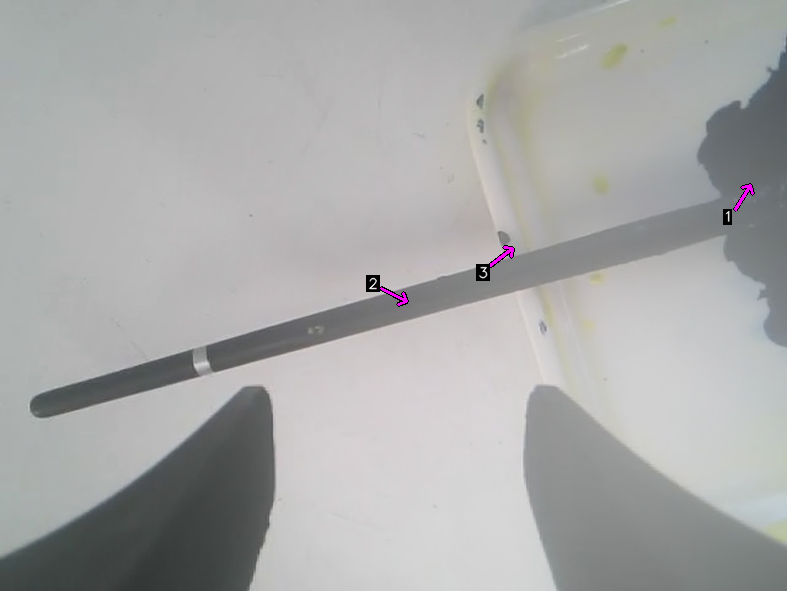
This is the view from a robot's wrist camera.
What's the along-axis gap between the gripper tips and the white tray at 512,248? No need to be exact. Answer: 0.10 m
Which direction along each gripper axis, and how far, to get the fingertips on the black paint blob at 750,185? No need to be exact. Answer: 0.13 m right / 0.02 m up / 0.11 m forward
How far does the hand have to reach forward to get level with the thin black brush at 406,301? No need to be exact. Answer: 0.08 m
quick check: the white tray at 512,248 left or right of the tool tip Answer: right
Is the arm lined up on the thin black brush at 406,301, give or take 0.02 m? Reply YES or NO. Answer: YES
